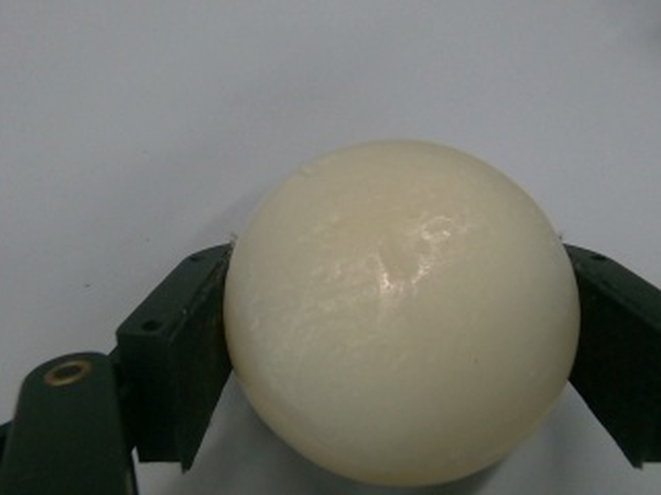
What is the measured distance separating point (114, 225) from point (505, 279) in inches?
4.02

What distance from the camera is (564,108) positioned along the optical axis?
138mm

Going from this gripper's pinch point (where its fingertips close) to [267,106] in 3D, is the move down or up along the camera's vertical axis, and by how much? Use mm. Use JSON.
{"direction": "up", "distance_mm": 51}

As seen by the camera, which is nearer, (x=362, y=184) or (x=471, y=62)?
(x=362, y=184)

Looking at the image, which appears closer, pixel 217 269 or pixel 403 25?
pixel 217 269

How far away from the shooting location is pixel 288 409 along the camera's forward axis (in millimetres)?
68

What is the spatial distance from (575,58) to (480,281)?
4.70 inches

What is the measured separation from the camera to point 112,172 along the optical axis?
5.13 inches

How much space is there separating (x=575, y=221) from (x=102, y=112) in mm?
144

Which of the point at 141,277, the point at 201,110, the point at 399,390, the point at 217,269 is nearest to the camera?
the point at 399,390

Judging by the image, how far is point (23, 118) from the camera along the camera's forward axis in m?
0.139

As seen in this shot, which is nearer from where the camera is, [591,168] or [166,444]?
[166,444]

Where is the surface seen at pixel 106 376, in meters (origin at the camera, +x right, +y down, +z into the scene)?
(-0.031, 0.018, 0.063)

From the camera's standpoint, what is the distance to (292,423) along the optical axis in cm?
6.7

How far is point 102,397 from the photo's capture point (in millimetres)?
59

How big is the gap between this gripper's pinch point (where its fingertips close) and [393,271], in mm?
43

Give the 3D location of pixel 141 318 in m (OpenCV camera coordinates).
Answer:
(-0.029, 0.011, 0.070)

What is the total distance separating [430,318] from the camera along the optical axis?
0.219 ft

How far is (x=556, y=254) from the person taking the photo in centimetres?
7.6

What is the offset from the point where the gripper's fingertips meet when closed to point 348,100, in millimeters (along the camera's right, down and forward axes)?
(-8, -53, 28)

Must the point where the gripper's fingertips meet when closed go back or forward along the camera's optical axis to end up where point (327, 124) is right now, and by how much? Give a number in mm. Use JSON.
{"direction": "forward", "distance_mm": 24}

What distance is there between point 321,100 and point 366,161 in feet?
0.224

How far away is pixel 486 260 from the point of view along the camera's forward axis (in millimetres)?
70

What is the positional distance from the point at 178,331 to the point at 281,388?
0.018m

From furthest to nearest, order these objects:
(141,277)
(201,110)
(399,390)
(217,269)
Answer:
(201,110), (141,277), (217,269), (399,390)

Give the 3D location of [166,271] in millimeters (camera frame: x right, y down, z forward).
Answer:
(-43, 6, 117)

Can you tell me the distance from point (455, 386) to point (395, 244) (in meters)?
0.023
